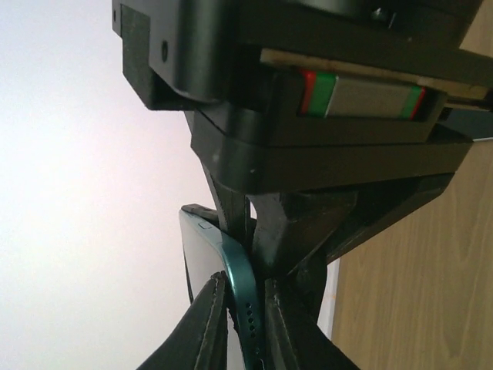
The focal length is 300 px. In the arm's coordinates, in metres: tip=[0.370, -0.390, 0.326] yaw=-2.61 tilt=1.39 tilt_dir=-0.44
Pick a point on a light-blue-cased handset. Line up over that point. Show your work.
Light-blue-cased handset: pixel (211, 252)
Going straight down, the gripper lands: right of the picture
Error right in the picture ≈ -0.008 m
Error up in the picture ≈ 0.015 m
Picture right, in the arm's axes = (cos(yaw), sin(yaw)) = (cos(-2.61), sin(-2.61)) = (-0.862, -0.507)
Picture up, in the arm's axes = (-sin(yaw), cos(yaw)) = (0.507, -0.862)
Move = error right × picture right + error up × picture up = -0.008 × (-0.862, -0.507) + 0.015 × (0.507, -0.862) = (0.015, -0.009) m
Target = tip + move = (0.370, -0.390) + (0.015, -0.009) = (0.385, -0.399) m
Distance to move = √(0.015² + (-0.009)²) = 0.017 m
Lined up already (within 0.02 m)? 0.017 < 0.02, so yes
